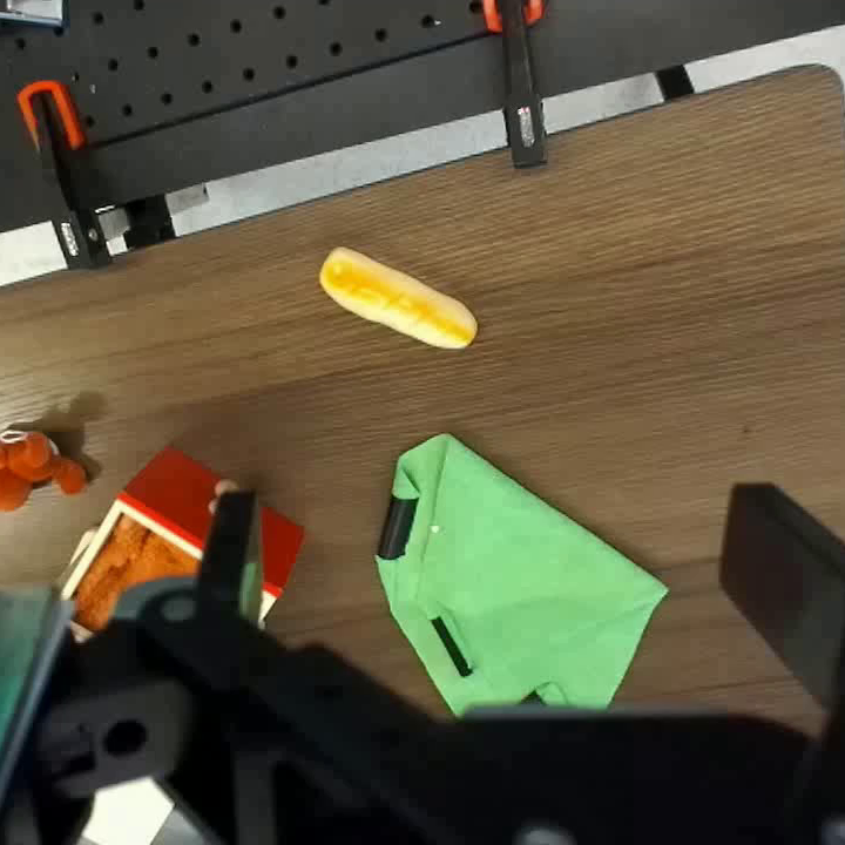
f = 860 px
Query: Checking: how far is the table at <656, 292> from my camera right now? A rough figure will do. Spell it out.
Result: five hundred three millimetres
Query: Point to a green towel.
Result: <528, 574>
